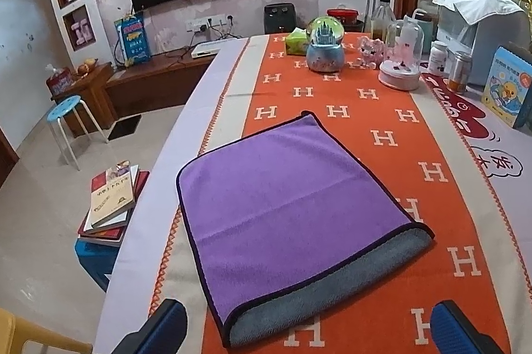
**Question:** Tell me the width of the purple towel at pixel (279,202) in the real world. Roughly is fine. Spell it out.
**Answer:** thirty centimetres

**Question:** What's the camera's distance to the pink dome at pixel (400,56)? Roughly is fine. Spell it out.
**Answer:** sixty centimetres

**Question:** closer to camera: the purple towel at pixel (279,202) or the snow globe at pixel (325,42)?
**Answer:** the purple towel

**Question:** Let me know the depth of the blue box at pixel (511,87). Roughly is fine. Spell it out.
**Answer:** fifty-two centimetres

